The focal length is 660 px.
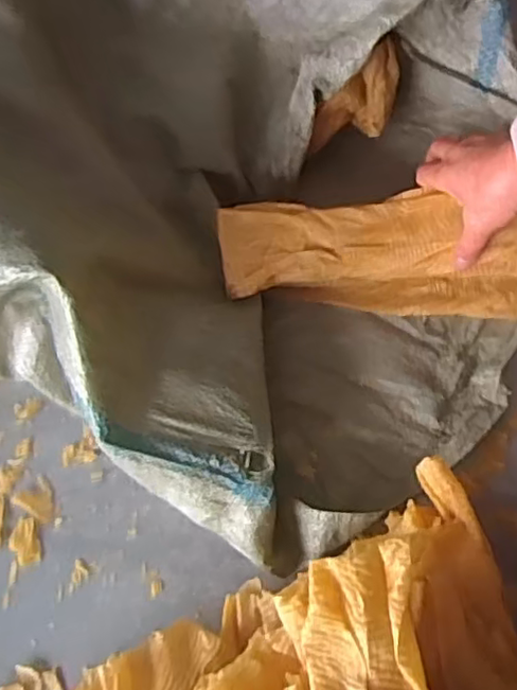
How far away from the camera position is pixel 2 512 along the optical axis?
0.60 m

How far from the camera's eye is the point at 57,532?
581 millimetres

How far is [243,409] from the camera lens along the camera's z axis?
0.51 meters

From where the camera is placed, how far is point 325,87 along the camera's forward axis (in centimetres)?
54.7

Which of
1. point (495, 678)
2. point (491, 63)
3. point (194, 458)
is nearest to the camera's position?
point (495, 678)

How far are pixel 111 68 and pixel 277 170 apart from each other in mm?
146

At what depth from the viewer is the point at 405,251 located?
21.78 inches

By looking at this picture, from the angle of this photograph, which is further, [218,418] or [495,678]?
[218,418]

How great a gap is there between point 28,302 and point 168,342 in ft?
0.36

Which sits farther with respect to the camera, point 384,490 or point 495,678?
point 384,490

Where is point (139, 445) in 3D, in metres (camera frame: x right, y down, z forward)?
(-0.078, 0.072, 0.490)

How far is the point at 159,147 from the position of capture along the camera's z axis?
0.57 metres

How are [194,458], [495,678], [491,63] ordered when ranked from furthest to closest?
[491,63], [194,458], [495,678]

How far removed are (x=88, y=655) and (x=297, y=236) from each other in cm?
37.1

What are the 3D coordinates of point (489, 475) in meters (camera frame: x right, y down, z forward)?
(0.190, 0.107, 0.511)

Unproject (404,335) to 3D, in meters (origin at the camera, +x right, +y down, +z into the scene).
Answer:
(0.129, -0.007, 0.561)

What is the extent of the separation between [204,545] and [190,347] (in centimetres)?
16.3

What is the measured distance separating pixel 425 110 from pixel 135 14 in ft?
0.86

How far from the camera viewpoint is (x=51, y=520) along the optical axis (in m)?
0.58

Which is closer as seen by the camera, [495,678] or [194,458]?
[495,678]

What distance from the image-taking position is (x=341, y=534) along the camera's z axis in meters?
0.49

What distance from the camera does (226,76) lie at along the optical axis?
58.2 centimetres

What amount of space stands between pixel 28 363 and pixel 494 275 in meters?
0.38
